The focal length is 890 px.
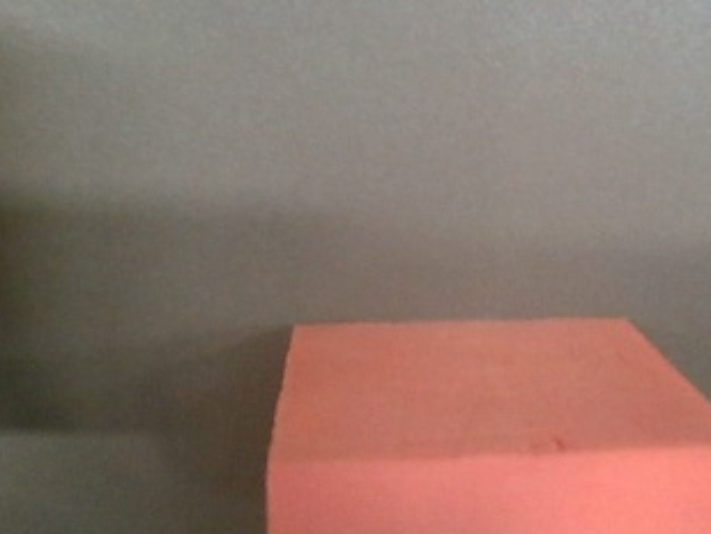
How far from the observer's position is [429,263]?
0.16m

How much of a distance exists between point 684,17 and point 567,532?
93mm

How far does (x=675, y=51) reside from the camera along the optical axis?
0.15m

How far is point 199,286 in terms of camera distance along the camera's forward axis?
162 mm

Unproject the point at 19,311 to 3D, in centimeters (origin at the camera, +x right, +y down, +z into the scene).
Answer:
(-5.6, 0.8, 16.3)

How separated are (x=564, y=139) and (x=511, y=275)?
0.086 ft

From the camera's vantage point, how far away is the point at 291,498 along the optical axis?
0.11 m

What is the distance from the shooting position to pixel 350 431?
116mm

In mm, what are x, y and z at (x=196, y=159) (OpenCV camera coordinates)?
(-26, -18, 157)

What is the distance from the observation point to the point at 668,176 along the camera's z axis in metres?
0.16

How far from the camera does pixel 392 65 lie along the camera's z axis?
15.3 centimetres

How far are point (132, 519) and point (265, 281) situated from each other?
2.02 inches

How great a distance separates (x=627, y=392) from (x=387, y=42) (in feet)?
0.23

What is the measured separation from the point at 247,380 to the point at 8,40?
0.223ft

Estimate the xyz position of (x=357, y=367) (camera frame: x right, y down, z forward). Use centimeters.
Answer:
(0.1, 1.6, 14.1)

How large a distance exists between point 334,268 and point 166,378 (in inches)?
1.41

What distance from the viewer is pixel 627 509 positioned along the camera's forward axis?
0.11m

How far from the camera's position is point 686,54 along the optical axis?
15.3 centimetres
